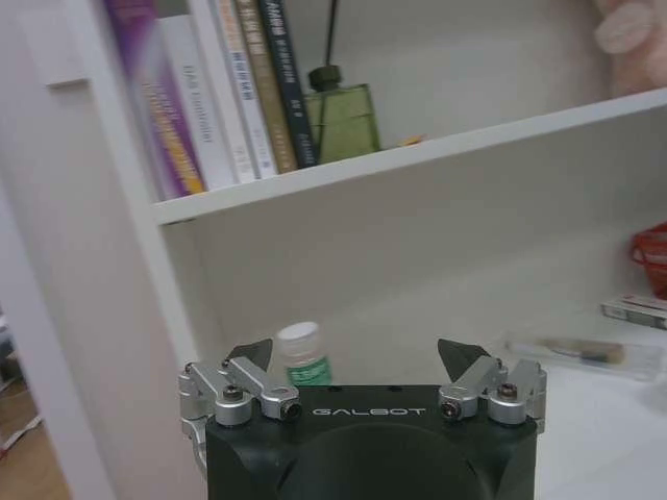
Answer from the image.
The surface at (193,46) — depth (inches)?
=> 15.3 inches
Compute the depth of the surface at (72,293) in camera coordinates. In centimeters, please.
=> 55.6 centimeters
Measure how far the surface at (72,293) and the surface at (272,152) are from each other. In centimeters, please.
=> 36.1 centimeters
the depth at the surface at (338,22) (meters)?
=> 0.594 meters
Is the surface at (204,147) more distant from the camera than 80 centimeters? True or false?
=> False
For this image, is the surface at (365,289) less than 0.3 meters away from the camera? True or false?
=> False
